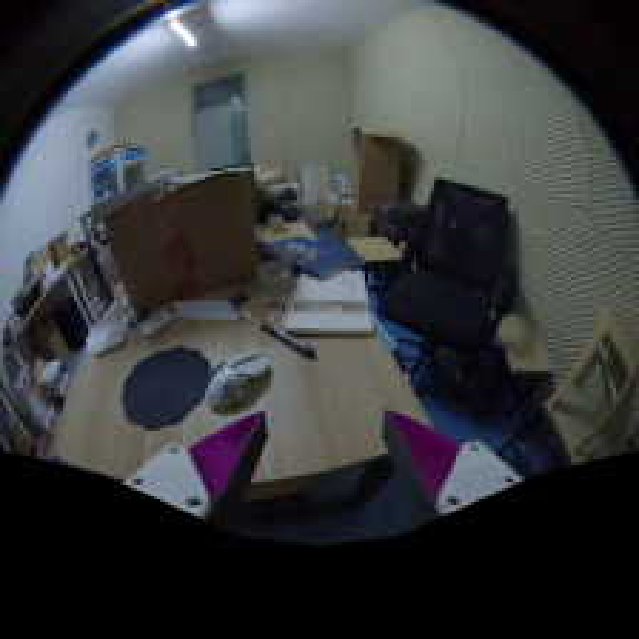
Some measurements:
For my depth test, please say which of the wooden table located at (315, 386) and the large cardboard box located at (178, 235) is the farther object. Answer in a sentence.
Out of the wooden table located at (315, 386) and the large cardboard box located at (178, 235), the one further from the camera is the large cardboard box.
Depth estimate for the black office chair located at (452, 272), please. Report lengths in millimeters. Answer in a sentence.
In camera coordinates, the black office chair located at (452, 272) has a depth of 1213 millimeters.
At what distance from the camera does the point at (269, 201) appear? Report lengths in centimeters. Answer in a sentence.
The distance between the lens and the point at (269, 201) is 121.2 centimeters.
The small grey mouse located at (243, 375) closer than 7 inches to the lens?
Nope.
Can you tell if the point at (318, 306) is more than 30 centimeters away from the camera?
Yep.
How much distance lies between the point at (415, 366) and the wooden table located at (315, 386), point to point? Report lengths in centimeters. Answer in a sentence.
The point at (415, 366) and the wooden table located at (315, 386) are 106.0 centimeters apart.
